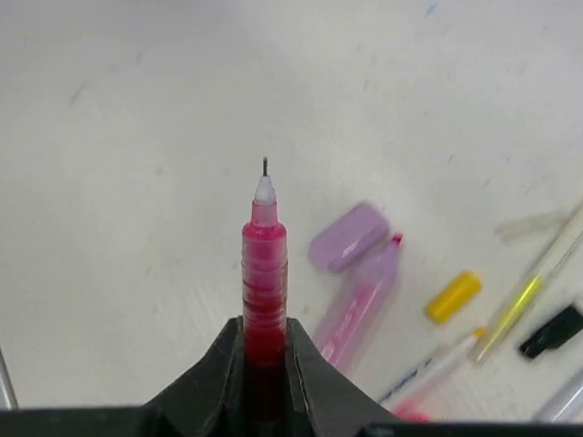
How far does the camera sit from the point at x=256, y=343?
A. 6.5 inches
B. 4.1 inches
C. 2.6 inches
B.

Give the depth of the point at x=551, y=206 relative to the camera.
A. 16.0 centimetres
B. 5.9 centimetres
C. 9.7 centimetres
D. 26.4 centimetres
D.

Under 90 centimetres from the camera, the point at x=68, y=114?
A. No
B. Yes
B.

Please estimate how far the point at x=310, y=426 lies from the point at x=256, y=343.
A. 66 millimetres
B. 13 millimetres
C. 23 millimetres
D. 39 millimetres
D.

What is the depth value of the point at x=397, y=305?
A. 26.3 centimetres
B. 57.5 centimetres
A.

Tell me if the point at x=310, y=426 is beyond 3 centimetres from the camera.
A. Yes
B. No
A.

